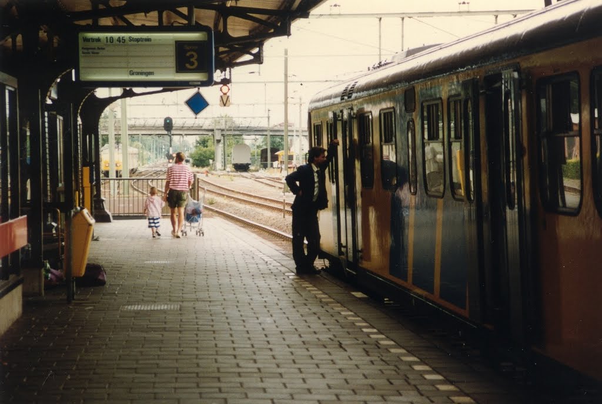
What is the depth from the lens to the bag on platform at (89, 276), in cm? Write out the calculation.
Opposite edges: (76, 279), (106, 279)
Physical size across the line of sight ≈ 37.1 cm
Apparent size = 106 − 76 = 30 px
Focal length ≈ 970 px
Depth = focal length × physical size / apparent size = 970 × 37.1 / 30 = 1199.6 cm
